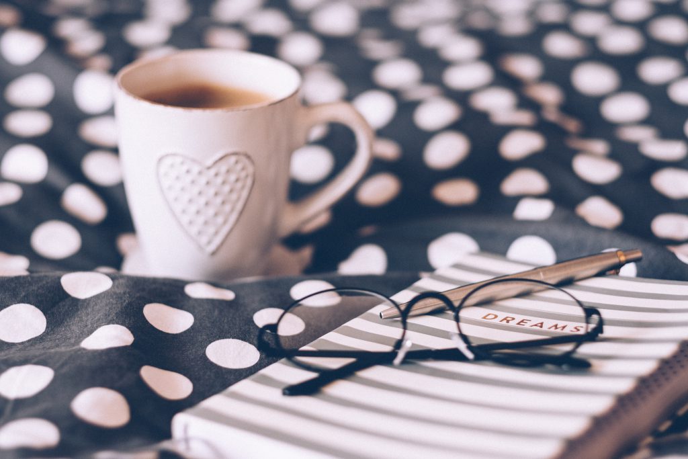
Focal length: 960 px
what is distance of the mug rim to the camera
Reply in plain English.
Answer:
From the lens, the mug rim is about 47.5 cm away.
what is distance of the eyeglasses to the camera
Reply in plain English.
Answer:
From the lens, the eyeglasses is about 37.3 cm away.
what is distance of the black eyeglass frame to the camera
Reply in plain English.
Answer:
From the lens, the black eyeglass frame is about 36.1 cm away.
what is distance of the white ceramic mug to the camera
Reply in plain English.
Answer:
From the lens, the white ceramic mug is about 41.5 cm away.
